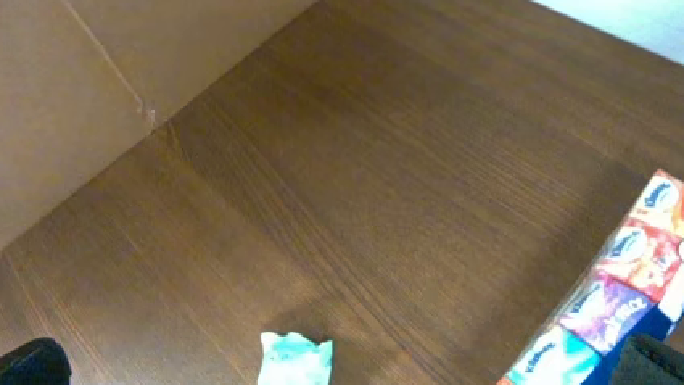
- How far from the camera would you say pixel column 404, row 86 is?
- 0.584 metres.
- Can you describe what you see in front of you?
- I'm looking down at a brown wood-grain surface with a plain tan, cardboard-like panel along the upper left. A small light-turquoise item is near the bottom, and a colourful pack with orange, red, purple and teal sections is at the right. Dark gripper tips show at the lower left and lower right edges.
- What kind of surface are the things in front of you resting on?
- They are resting on a brown surface with a wood-grain pattern.
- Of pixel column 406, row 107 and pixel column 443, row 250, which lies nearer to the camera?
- Pixel column 443, row 250.
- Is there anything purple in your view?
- Yes, there is a purple section on the colourful pack at the right.
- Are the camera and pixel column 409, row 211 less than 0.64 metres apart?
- Yep.
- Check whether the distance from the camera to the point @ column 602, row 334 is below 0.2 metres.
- Nope.
